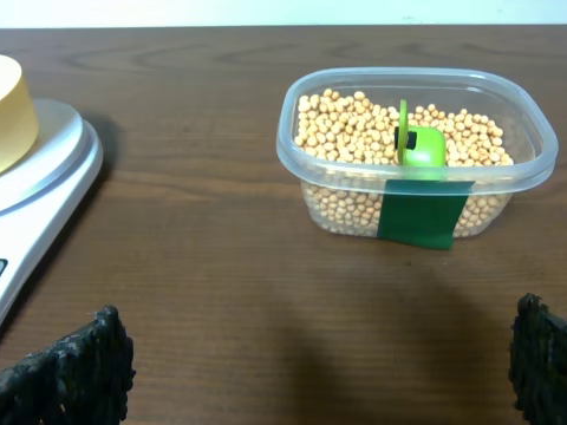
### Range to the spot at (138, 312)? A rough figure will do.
~23 centimetres

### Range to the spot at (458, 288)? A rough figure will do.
~22 centimetres

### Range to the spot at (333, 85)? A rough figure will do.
~27 centimetres

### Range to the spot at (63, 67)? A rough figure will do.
~48 centimetres

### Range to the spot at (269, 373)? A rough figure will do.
~20 centimetres

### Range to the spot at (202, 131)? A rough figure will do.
~36 centimetres

